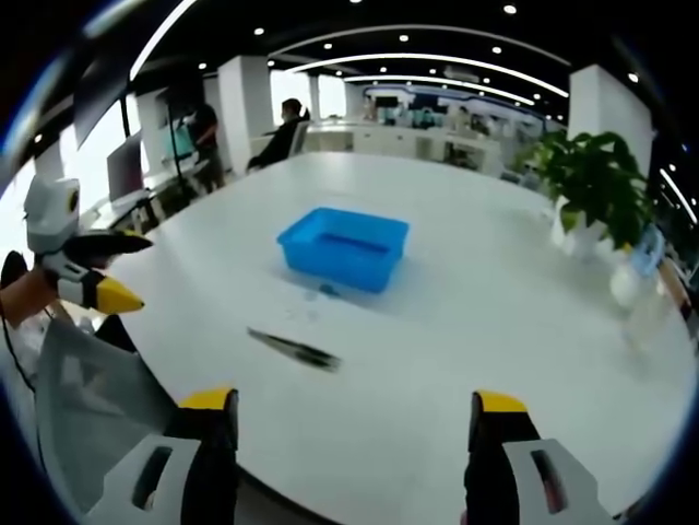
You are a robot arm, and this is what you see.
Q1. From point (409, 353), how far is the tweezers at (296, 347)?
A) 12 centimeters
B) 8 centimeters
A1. A

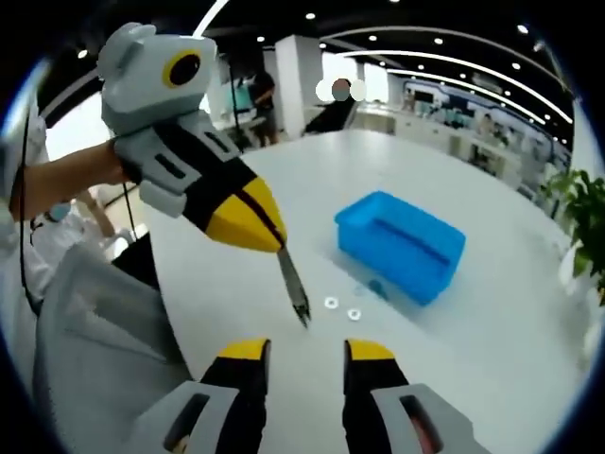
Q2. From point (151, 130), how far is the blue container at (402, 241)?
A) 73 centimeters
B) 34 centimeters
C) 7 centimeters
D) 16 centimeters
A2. B

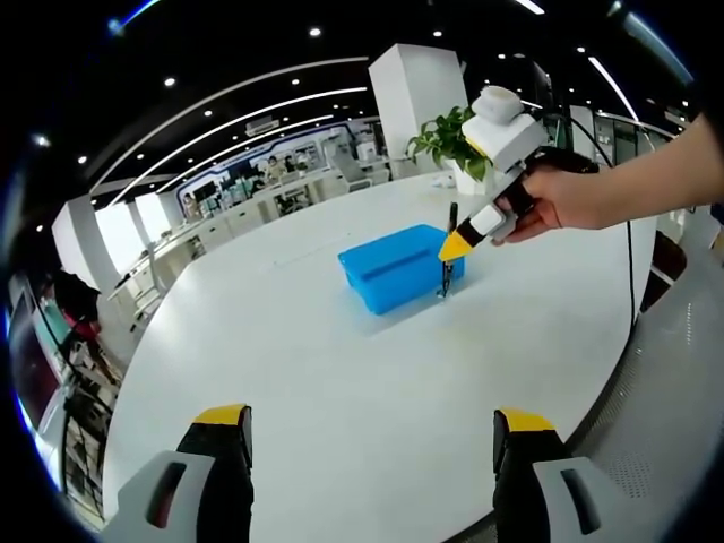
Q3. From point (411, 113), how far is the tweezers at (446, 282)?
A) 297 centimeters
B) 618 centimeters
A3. A

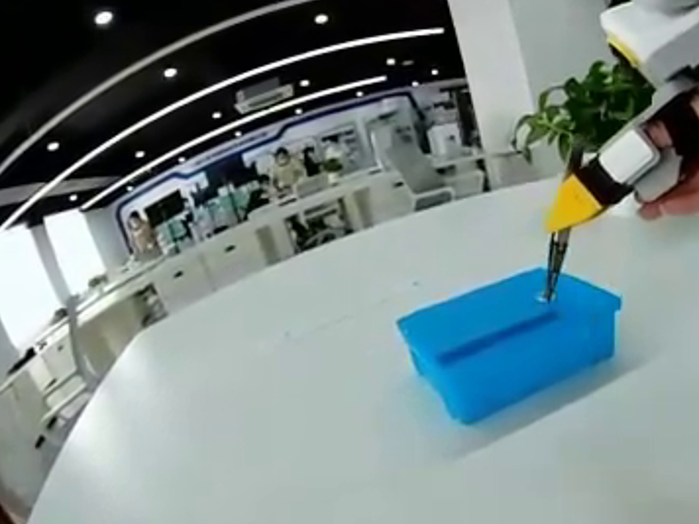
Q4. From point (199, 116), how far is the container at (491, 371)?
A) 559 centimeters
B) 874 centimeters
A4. A

